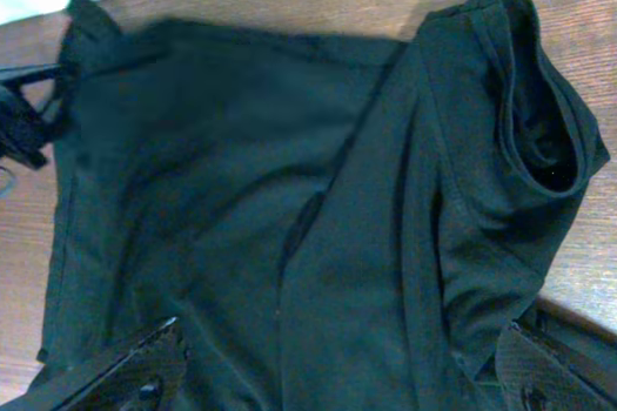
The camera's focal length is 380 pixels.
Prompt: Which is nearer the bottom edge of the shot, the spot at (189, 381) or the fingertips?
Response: The spot at (189, 381).

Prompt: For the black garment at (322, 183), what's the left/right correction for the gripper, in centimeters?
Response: Left 1.6 cm.

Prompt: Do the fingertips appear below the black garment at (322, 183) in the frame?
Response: Yes.

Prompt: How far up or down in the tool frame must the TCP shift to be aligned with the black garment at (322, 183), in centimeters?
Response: Down 4.5 cm.

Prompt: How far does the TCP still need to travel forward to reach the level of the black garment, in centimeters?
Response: ~21.2 cm.

